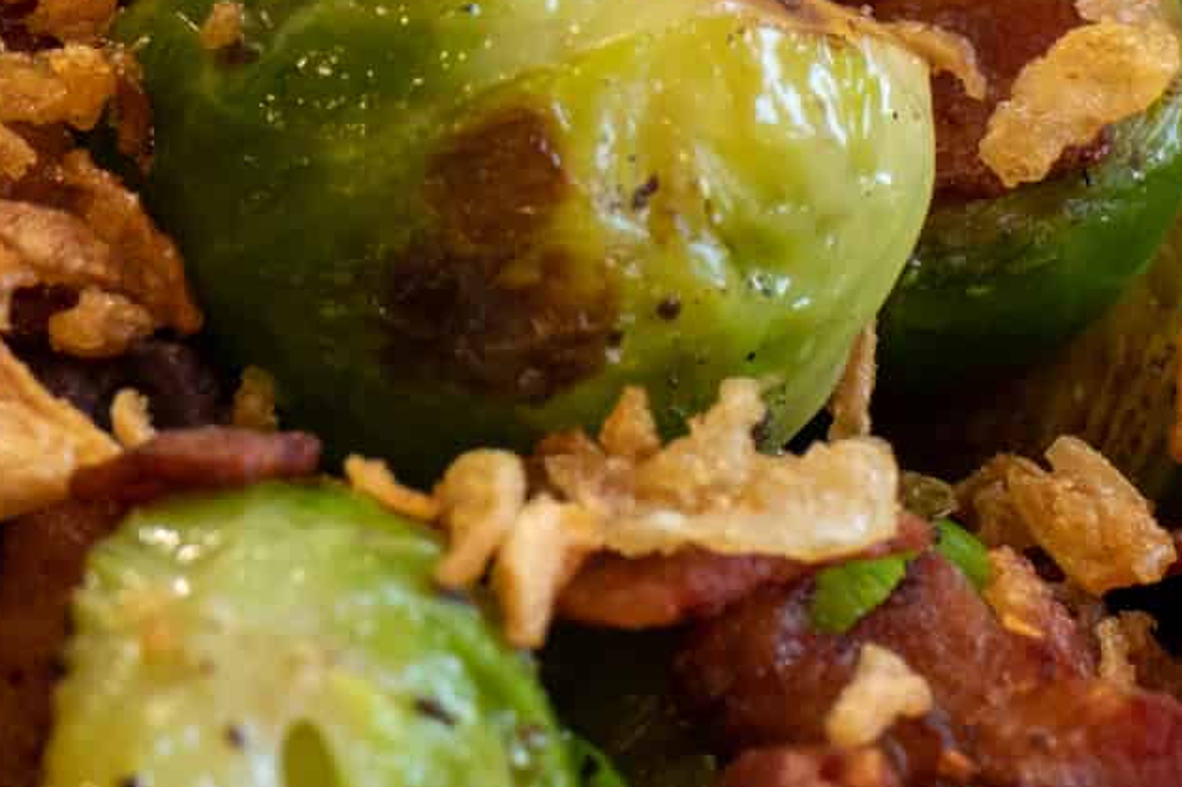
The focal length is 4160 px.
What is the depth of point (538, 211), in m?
0.176
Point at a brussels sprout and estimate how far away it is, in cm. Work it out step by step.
Pixel: (513, 151)
Opposite edges: (121, 30), (906, 239)
Span in pixels = √((906 - 121)² + (239 - 30)²) = 812 px
True span ≈ 3.5 cm
Depth = focal length · true span / span in pixels = 4160 · 3.5 / 812 = 17.9 cm
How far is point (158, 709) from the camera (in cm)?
16.3
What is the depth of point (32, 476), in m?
0.173
